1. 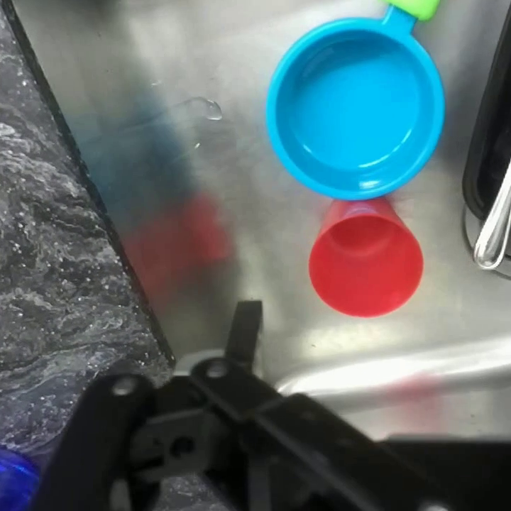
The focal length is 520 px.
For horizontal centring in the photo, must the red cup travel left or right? Left.
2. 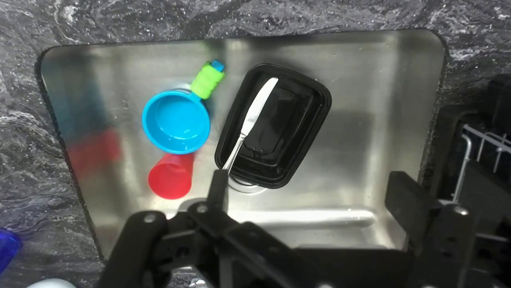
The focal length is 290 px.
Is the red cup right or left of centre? Left.
